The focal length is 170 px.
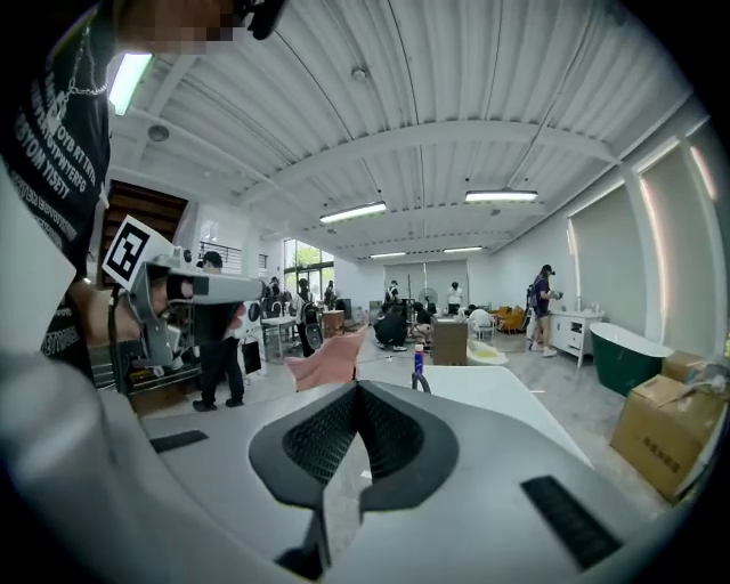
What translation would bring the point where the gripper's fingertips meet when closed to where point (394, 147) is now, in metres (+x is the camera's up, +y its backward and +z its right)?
(1.619, -1.359, 0.352)

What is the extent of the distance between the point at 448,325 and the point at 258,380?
2.846m

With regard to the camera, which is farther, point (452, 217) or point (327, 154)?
point (452, 217)

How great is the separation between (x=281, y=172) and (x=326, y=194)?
90.7 cm

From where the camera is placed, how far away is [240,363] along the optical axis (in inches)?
74.10

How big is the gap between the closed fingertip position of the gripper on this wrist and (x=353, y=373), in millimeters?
1594

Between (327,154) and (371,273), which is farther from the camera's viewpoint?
(371,273)

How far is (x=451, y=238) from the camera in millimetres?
4535

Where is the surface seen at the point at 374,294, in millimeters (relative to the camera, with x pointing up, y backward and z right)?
(31, -5588, 434)

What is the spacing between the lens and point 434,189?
2505mm

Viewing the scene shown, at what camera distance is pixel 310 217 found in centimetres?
340.3

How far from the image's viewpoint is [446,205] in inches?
117.57

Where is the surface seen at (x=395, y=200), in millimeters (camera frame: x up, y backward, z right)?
(1769, -2900, 625)

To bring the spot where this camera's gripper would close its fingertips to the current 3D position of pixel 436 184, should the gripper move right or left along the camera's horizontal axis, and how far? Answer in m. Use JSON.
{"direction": "right", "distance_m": 1.214}

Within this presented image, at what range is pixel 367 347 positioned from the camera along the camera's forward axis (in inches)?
154.35

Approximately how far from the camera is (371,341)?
437.5 cm

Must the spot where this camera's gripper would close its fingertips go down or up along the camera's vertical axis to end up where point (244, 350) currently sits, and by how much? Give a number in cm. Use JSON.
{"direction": "down", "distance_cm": 67.8}

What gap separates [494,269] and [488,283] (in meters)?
0.490

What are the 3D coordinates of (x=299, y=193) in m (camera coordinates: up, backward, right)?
(1.717, -2.533, -1.036)

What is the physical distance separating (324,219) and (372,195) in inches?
37.07

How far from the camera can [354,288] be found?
18.879ft

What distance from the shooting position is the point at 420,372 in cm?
111.5

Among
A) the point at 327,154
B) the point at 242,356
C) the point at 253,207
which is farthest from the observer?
the point at 253,207

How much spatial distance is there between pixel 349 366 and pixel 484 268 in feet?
18.312

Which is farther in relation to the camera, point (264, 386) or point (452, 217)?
point (452, 217)

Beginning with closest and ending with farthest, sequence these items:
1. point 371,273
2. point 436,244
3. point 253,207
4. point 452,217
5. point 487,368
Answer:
point 487,368 < point 253,207 < point 452,217 < point 436,244 < point 371,273

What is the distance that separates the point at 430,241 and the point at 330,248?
2988 millimetres
